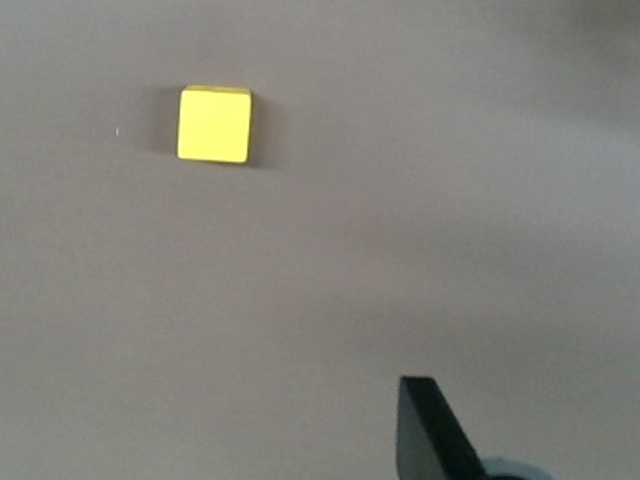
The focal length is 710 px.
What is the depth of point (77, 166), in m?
0.56
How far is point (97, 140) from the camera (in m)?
0.55
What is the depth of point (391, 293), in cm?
56.7
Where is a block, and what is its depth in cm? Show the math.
Pixel: (213, 124)
Edge pixels: (212, 163), (217, 88)
Size in pixels = √((217 − 212)² + (163 − 88)²) = 75 px
Physical size ≈ 5.3 cm
Depth = focal length × physical size / size in pixels = 710 × 5.3 / 75 = 50.2 cm
